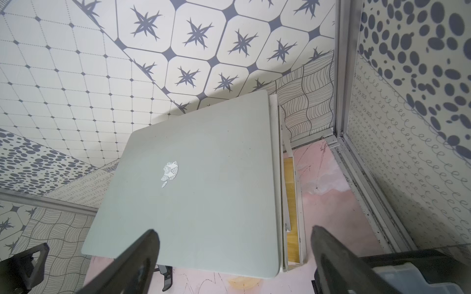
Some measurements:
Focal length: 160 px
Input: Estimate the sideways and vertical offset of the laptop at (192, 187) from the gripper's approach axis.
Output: Left 0.056 m / down 0.057 m
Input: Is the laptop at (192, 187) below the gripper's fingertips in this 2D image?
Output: No
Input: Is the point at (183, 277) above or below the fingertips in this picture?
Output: Below
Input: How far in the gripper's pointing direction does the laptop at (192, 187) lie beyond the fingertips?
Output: Approx. 0.107 m
